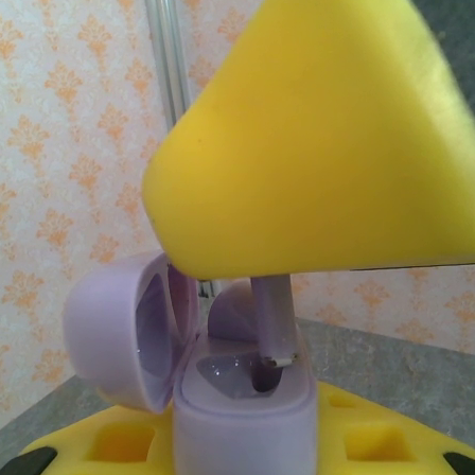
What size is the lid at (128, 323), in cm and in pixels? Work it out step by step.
Real size ~ 2.4 cm
Endpoints: (100, 394), (158, 252)
Apparent size = sqrt((158 - 100)**2 + (394 - 252)**2) = 153 px
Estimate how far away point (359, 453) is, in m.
0.069
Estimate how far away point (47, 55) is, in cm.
54.2
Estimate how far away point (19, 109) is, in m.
0.521
